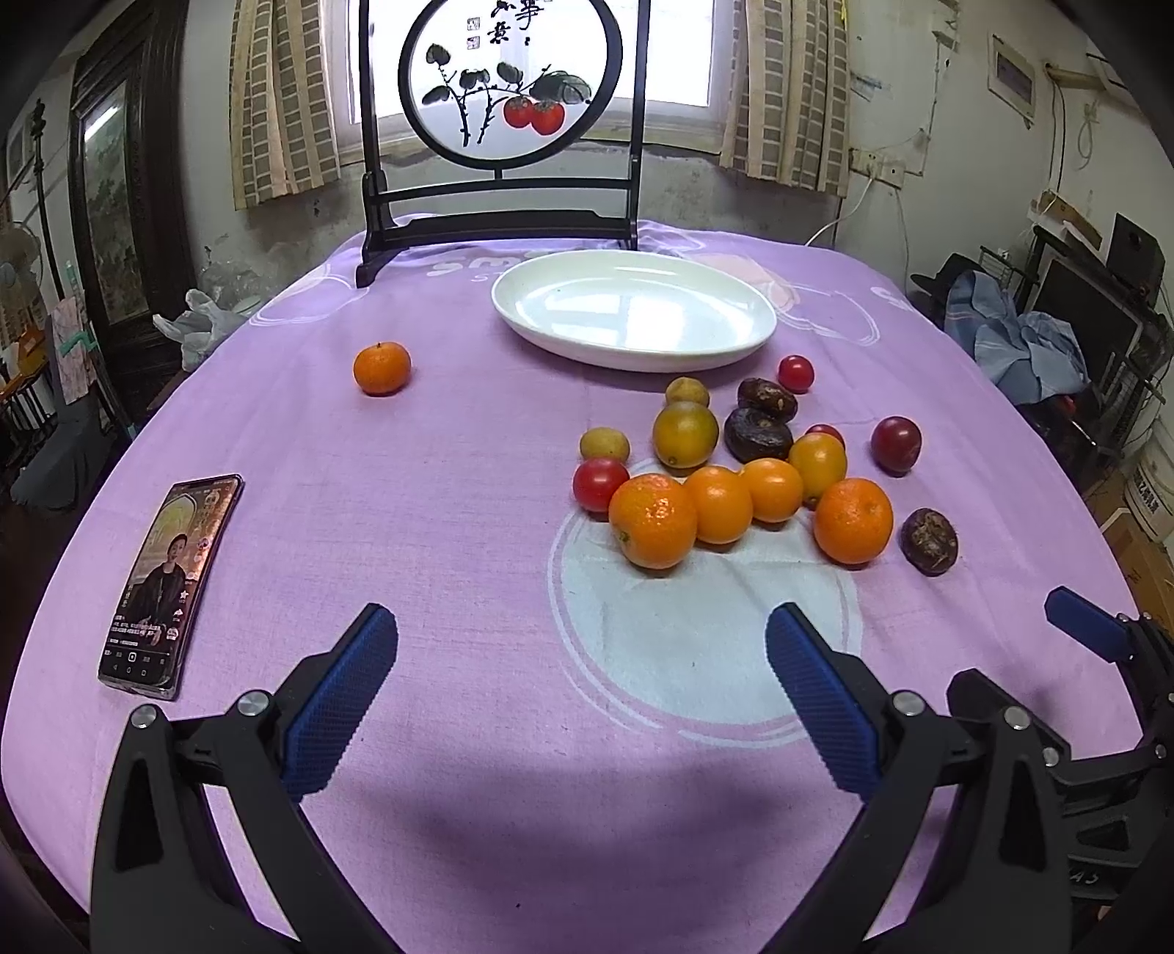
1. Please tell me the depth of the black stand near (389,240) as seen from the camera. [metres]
approx. 0.514 metres
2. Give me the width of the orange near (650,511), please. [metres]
approx. 0.037 metres
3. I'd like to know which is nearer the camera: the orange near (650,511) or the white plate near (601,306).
the orange
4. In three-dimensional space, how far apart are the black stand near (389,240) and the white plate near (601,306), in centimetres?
approx. 34.2 centimetres
